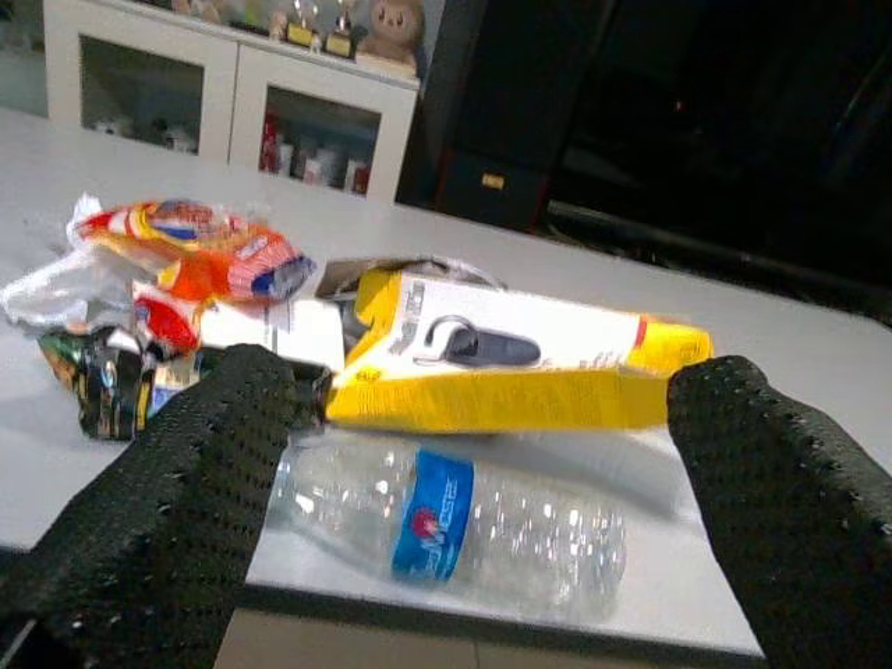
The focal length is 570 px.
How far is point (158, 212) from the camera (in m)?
0.338
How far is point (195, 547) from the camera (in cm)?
6.4
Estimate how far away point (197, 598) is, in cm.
6.4
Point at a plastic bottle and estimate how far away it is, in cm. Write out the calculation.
Location: (453, 523)
Edges: (435, 580), (466, 462)
Size in pixels = √((466 − 435)² + (580 − 462)²) = 122 px
Real size ≈ 4.5 cm
Distance from the camera = focal length × real size ÷ size in pixels = 570 × 4.5 ÷ 122 = 21.0 cm
